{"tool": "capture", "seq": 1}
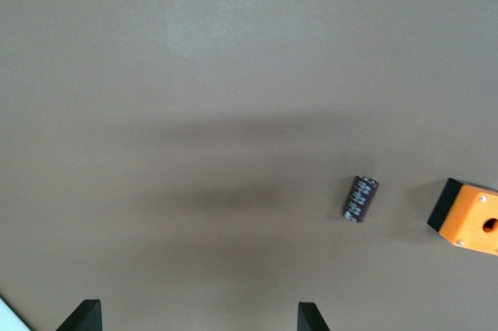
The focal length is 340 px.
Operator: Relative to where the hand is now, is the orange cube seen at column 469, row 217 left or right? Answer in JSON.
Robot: {"answer": "right"}
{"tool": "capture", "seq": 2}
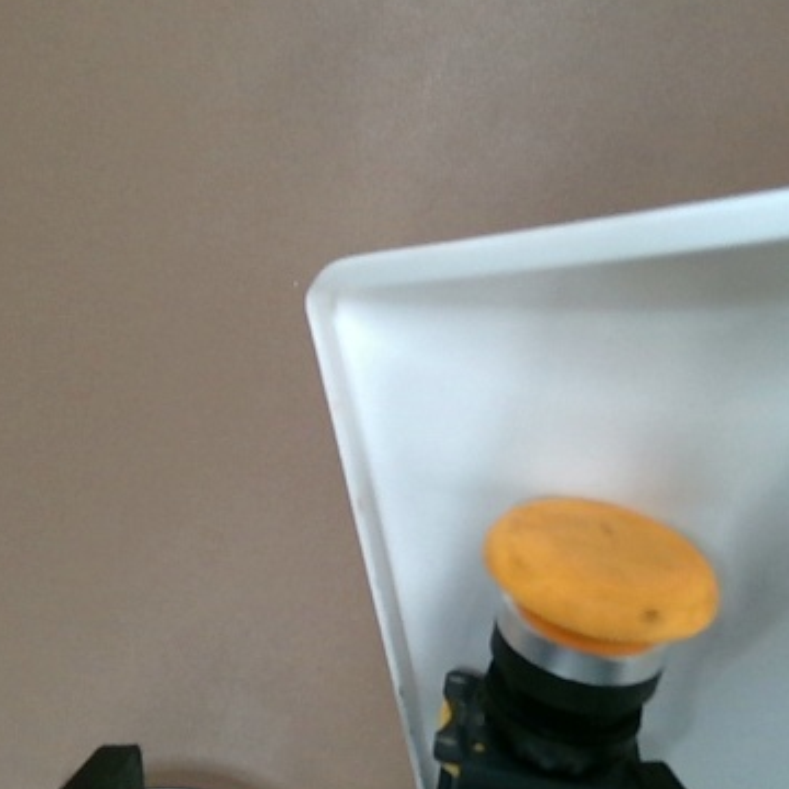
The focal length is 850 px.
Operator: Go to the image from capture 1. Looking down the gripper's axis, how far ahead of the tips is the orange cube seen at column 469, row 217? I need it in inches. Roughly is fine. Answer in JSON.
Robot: {"answer_in": 10}
